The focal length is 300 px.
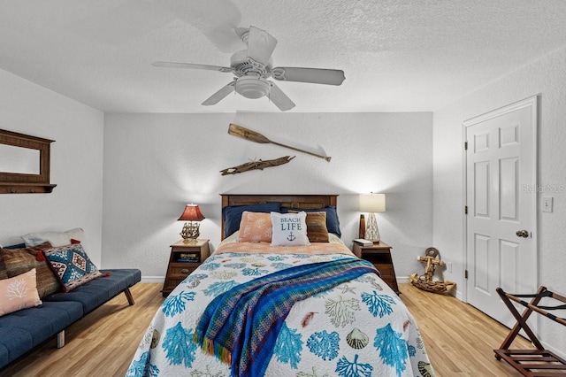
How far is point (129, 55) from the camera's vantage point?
2484 millimetres

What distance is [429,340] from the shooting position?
2.63 meters

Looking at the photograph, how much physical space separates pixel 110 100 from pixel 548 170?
4585 millimetres

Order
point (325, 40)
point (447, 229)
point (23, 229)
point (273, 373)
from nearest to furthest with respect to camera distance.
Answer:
point (273, 373) → point (325, 40) → point (23, 229) → point (447, 229)

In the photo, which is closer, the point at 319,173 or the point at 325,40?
the point at 325,40

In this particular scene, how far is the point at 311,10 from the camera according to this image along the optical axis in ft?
6.13

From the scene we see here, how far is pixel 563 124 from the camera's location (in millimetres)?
2344

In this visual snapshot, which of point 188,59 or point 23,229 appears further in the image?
point 23,229

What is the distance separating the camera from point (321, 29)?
82.3 inches

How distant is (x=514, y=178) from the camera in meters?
2.83

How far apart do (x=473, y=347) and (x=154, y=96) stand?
4.06 metres

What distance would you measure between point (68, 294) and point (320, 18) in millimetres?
3022

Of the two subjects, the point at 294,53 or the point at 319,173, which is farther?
the point at 319,173

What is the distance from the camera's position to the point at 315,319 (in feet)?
5.55

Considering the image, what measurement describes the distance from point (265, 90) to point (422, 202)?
309cm

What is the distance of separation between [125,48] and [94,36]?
221 millimetres

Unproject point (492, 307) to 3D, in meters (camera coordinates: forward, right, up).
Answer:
(3.08, 2.16, -1.23)

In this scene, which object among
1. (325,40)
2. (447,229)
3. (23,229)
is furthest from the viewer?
(447,229)

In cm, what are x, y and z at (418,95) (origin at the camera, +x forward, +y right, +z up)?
(348, 159, 109)

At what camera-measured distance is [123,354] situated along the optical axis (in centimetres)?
239

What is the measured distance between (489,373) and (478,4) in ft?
8.20

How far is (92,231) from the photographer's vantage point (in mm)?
4023

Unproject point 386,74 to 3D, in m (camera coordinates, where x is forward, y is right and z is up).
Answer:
(2.88, 1.00, 1.10)
